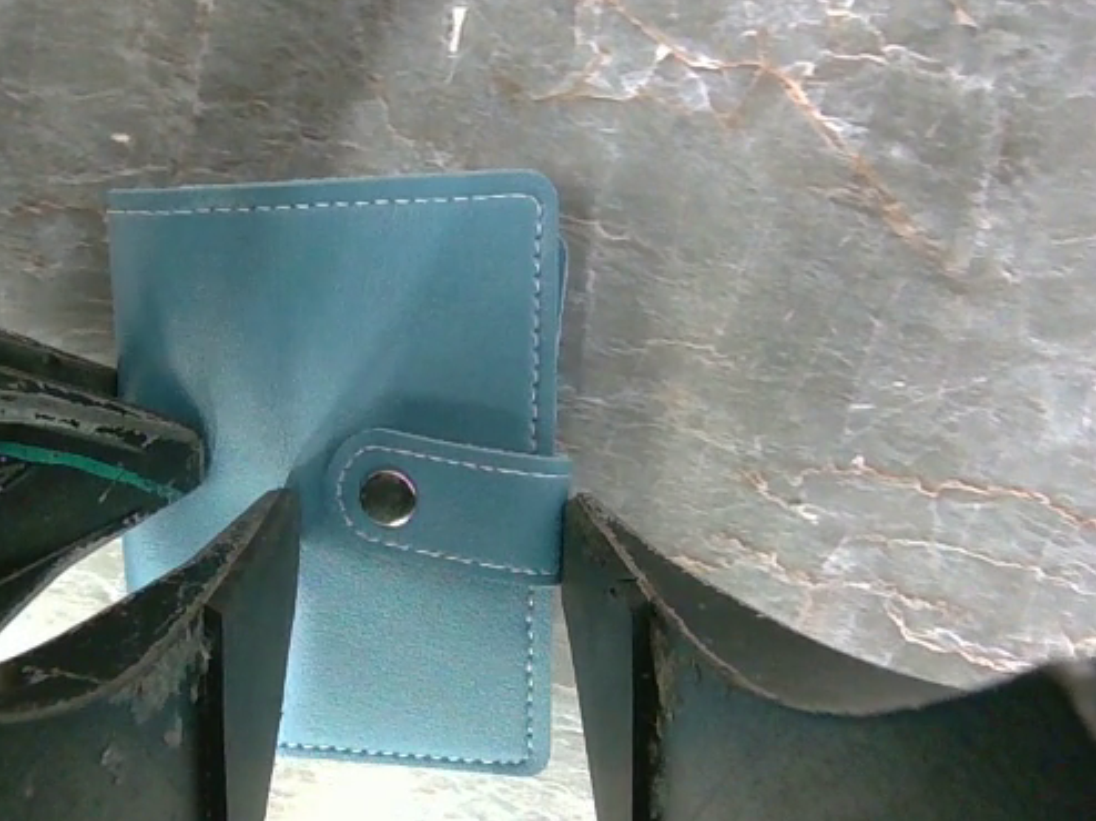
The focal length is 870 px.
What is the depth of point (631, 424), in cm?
16.2
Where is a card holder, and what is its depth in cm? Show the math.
Location: (351, 331)
Opposite edges: (334, 179), (361, 758)
Size in the image = √((361 − 334)² + (758 − 179)²) = 580 px
Real size ≈ 10.0 cm
Depth = focal length × real size / size in the image = 870 × 10.0 / 580 = 15.0 cm
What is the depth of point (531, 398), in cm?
14.2
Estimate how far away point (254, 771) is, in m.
0.112
